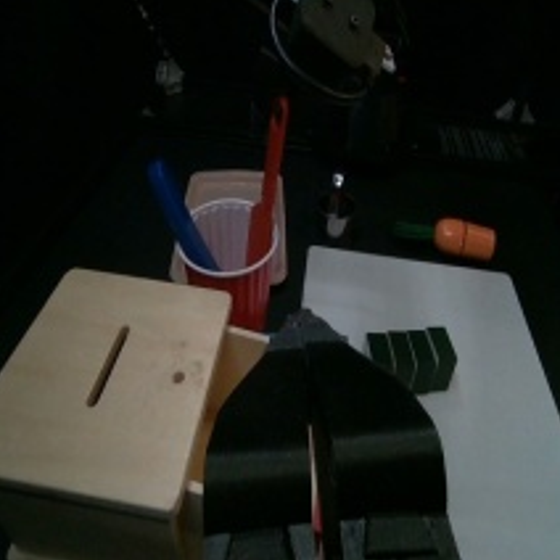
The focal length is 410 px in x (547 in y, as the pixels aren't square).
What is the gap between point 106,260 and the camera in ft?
1.750

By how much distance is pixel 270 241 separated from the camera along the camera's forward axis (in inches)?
15.79

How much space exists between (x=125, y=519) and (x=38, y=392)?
0.089m

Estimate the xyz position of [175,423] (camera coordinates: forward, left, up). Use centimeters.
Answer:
(26.3, 6.7, -6.9)

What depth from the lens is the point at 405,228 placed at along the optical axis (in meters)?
0.571

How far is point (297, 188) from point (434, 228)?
21.9 centimetres

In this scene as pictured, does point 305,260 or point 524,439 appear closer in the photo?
point 524,439

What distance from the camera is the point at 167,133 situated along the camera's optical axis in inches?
30.00

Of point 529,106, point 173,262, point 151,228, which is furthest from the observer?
point 529,106

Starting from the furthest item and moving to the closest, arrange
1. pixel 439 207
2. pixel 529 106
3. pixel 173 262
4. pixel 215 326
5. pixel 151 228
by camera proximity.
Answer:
pixel 529 106, pixel 439 207, pixel 151 228, pixel 173 262, pixel 215 326

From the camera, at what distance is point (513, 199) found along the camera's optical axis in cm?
67.1

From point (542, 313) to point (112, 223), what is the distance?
1.918 feet

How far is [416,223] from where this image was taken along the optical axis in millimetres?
615

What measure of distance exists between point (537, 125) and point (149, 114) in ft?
2.710

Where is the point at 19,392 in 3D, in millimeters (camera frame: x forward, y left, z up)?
(275, 174, -56)

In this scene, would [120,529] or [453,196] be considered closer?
[120,529]

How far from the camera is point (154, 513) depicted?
0.235 m

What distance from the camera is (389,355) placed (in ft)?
1.305

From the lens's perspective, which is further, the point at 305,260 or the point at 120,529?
the point at 305,260

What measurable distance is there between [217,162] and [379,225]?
0.289m

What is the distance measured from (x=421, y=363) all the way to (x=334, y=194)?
223 mm

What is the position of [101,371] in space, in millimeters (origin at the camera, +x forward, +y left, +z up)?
(289, 125, -48)

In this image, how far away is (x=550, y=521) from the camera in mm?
342
